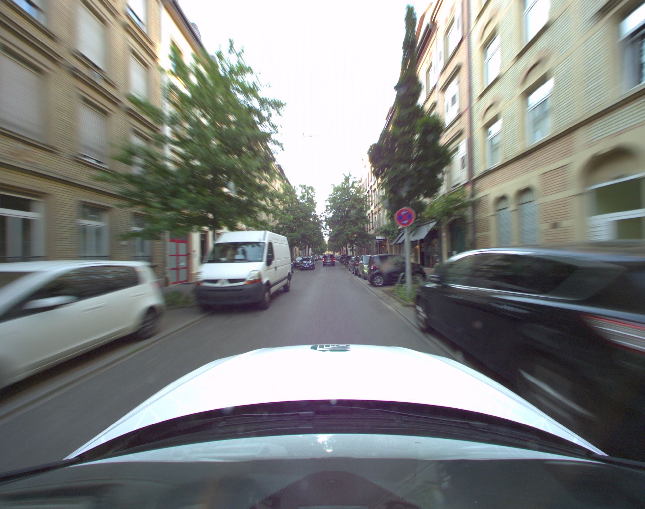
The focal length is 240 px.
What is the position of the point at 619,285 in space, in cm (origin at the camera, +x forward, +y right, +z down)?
(162, 197, 22)

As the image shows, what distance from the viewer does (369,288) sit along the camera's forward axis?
36.9 feet

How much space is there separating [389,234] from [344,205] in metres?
7.89

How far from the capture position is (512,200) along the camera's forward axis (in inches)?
340

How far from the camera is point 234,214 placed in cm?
936

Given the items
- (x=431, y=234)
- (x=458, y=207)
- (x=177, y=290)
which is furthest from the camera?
(x=431, y=234)

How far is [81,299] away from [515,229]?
11545mm

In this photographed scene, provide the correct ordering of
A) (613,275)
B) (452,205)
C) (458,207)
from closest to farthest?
(613,275) < (452,205) < (458,207)

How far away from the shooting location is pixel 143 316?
179 inches

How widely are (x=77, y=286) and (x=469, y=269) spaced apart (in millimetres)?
5690

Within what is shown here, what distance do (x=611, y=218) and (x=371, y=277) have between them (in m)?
7.84

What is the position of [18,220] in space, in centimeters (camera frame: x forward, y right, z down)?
(667, -853, -89)

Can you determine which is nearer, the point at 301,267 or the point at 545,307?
the point at 545,307

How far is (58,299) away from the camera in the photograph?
2.99 metres

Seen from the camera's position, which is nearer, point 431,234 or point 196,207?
point 196,207

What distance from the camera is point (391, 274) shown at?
11409 mm

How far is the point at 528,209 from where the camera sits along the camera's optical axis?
819cm

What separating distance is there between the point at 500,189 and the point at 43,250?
1539 cm

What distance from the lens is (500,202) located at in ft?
31.0

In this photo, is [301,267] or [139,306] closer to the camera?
[139,306]

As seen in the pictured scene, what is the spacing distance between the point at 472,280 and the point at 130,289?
5567 mm

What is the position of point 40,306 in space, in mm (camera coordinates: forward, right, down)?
(2854, -3392, 624)

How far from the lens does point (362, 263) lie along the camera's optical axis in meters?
15.7
